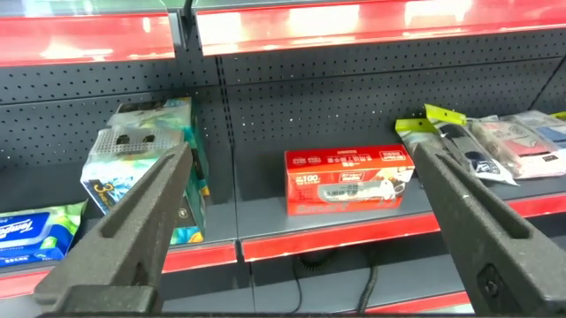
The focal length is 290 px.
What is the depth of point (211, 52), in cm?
28.2
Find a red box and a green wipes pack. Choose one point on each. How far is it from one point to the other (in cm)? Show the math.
Red box: pixel (342, 179), depth: about 54.0 cm
Green wipes pack: pixel (38, 230), depth: about 56.3 cm
Gap in the image plane: about 58.9 cm
Depth gap = 56.3 - 54.0 = 2.3 cm
Straight-line distance = sqrt(gap in the image plane^2 + depth gap^2) = sqrt(58.9^2 + 2.3^2) = 58.9 cm
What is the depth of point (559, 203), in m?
0.643
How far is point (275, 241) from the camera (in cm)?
57.1
